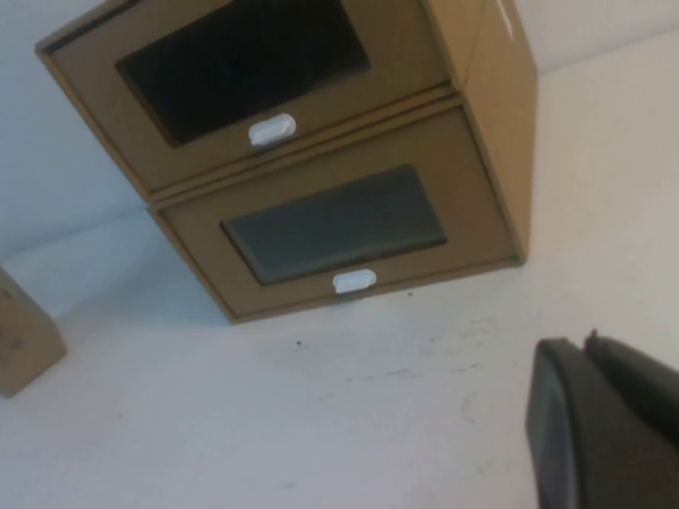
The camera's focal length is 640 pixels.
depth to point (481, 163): 17.3 inches
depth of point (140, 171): 21.3 inches
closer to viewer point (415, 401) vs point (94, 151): point (415, 401)
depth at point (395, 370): 18.3 inches
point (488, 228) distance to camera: 18.7 inches
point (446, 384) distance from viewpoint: 16.9 inches
